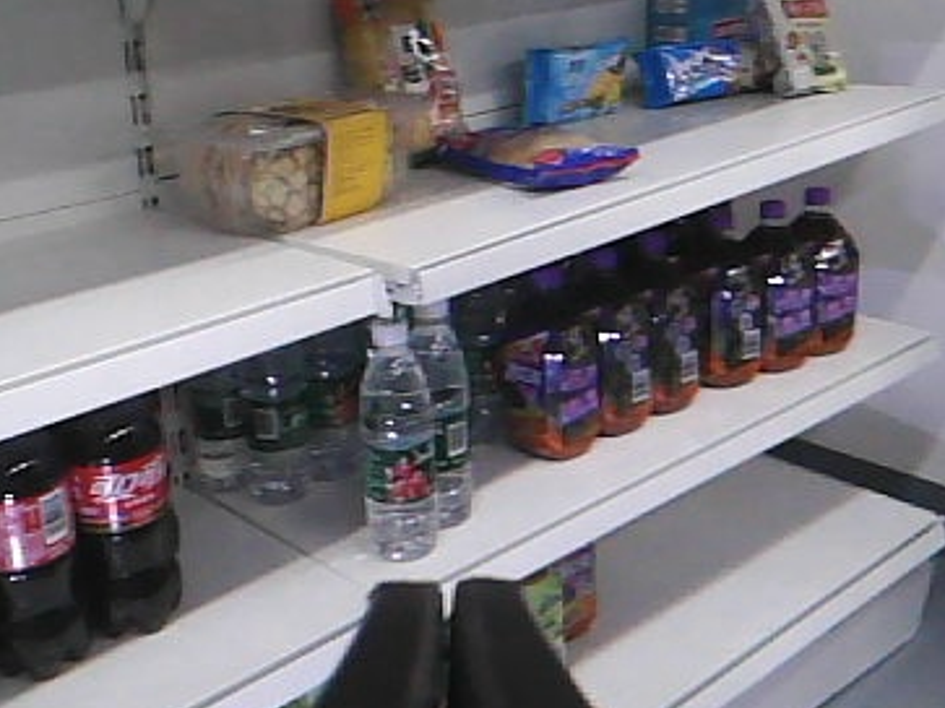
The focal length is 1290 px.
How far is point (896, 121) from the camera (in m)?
1.458
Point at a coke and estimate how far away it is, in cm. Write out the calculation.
Pixel: (128, 586)
Edge pixels: (77, 519), (173, 512)
Size in the image = √((173 - 77)² + (519 - 512)²) = 96 px
Actual size ≈ 7.7 cm
Depth = focal length · actual size / size in the image = 1290 · 7.7 / 96 = 103.5 cm
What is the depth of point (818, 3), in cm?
158.9
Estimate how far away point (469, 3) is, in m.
1.443
